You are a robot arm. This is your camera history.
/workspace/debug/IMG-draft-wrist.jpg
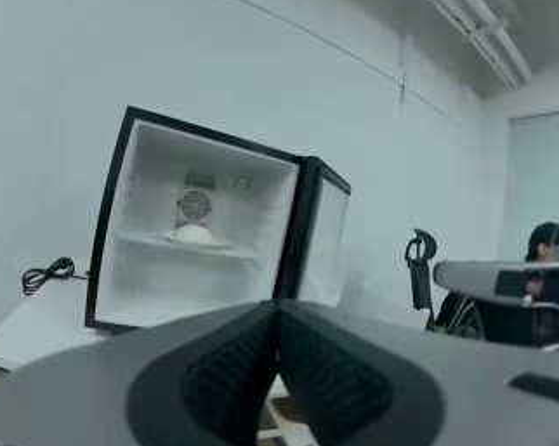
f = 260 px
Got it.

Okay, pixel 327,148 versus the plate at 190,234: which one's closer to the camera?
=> plate at 190,234
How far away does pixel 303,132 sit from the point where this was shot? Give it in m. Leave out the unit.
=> 1.29
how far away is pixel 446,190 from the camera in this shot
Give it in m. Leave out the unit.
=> 1.89
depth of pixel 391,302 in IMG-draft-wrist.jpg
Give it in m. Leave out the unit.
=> 0.97
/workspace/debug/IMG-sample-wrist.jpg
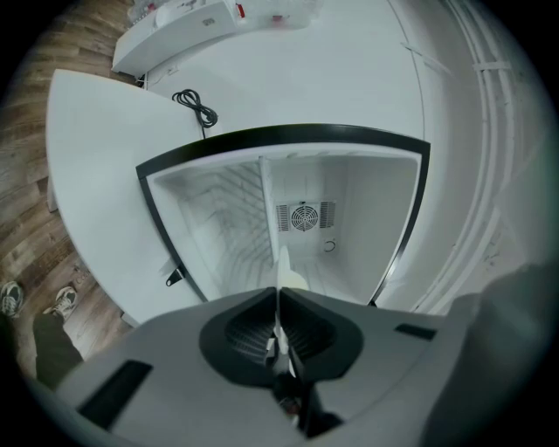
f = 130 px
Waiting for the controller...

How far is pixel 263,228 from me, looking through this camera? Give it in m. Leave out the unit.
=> 0.41
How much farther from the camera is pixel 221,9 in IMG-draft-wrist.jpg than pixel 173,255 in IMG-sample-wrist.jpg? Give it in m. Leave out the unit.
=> 0.81
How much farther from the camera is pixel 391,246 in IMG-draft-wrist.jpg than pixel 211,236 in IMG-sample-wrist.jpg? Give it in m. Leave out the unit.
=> 1.33
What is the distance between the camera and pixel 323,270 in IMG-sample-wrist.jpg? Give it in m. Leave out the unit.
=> 0.41
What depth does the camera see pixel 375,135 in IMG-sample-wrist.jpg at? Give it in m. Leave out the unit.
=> 0.12
